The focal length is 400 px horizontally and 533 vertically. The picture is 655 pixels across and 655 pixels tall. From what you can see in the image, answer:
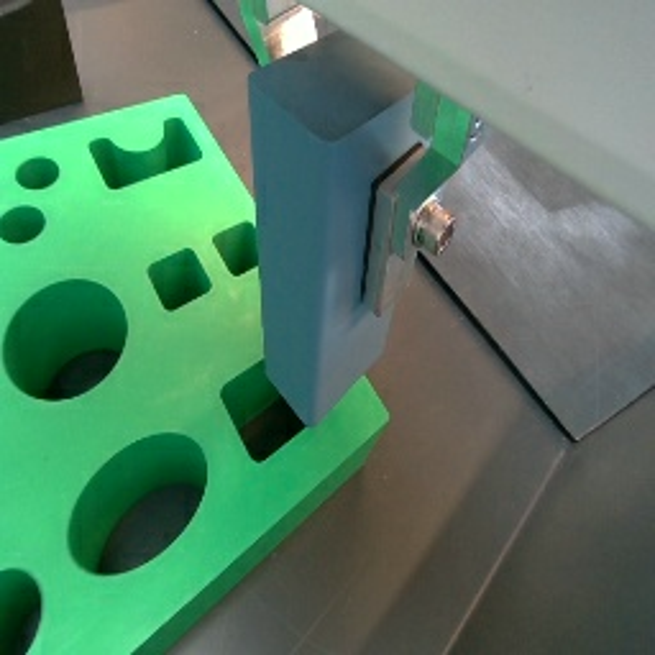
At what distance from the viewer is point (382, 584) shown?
8.47 inches

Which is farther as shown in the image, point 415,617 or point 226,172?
point 226,172

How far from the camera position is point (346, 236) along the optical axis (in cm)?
11.2

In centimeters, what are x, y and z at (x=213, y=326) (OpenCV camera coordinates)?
(-5.5, -0.2, 20.8)

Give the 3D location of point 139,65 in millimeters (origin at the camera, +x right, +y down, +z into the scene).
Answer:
(-170, -188, 375)

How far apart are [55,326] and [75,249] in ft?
0.108

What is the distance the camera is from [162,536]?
20.3 centimetres

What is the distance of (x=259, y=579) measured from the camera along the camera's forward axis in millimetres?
204

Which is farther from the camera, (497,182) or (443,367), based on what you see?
(497,182)

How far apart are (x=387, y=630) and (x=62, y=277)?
0.215 meters

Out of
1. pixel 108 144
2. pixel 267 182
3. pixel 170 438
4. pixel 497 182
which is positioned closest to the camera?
pixel 267 182

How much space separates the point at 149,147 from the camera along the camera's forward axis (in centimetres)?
25.7

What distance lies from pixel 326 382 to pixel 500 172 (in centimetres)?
24.1

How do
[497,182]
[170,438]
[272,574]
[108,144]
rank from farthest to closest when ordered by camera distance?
[497,182], [108,144], [272,574], [170,438]

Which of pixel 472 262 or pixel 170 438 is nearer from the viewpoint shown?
pixel 170 438

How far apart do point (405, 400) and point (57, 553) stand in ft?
0.653

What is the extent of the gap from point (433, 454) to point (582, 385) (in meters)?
0.116

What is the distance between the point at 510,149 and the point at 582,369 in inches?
5.30

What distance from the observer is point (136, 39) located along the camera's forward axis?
1.290 feet

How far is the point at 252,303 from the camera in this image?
0.719 feet

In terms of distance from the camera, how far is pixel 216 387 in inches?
7.61

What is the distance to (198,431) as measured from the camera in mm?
182

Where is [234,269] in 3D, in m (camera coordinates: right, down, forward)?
(-0.056, -0.030, 0.263)
